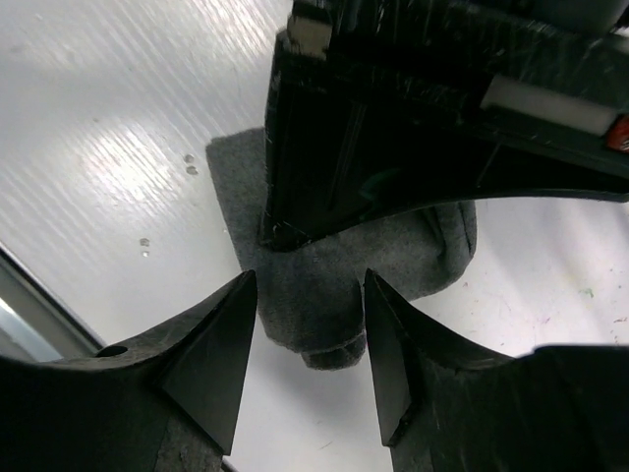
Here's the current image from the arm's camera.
[request] Depth-wise, which is further back, point (150, 87) or point (577, 210)?
[reply] point (577, 210)
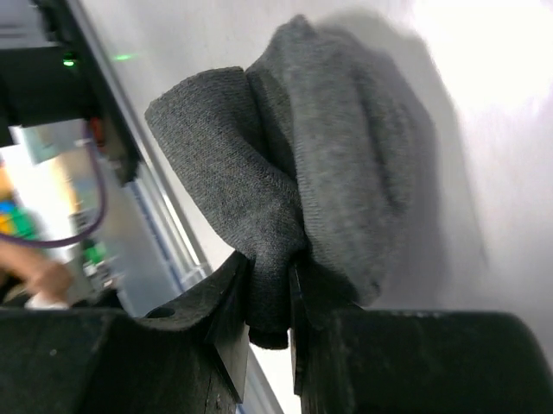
[request] Depth-wise, which is further back, point (47, 72) or point (331, 75)?
[reply] point (47, 72)
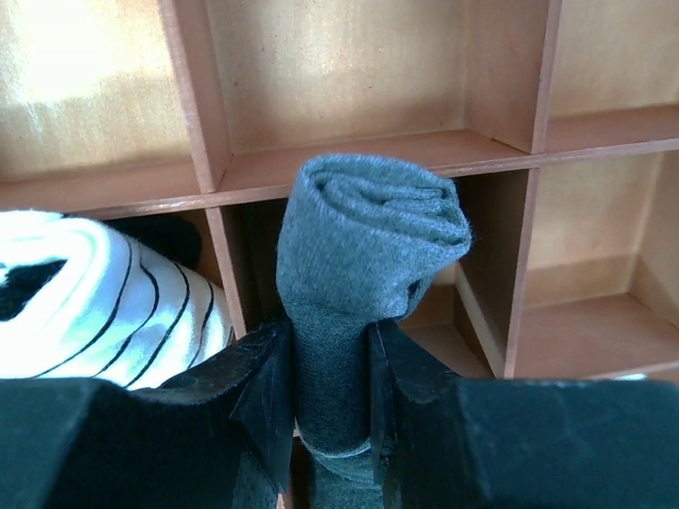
[request] Depth-wise, which is further back, point (546, 239) or point (590, 66)?
[reply] point (546, 239)
